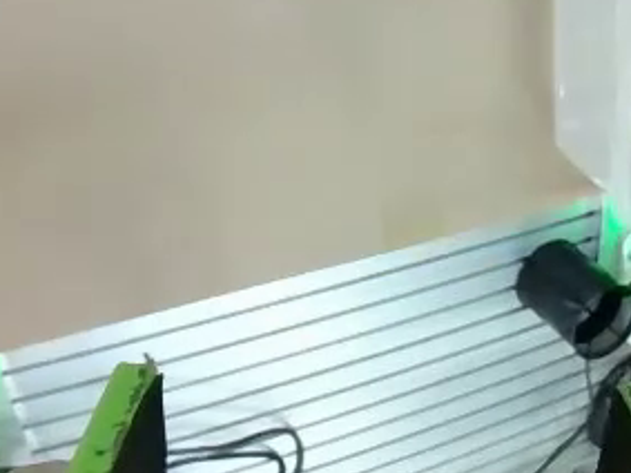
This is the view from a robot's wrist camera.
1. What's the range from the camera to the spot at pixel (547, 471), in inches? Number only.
37.7
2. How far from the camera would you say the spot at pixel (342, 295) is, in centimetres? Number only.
72.8
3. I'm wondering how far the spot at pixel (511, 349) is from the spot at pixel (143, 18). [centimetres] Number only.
57.0
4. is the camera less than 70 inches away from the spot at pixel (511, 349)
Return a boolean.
true
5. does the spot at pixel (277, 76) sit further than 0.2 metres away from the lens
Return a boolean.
true
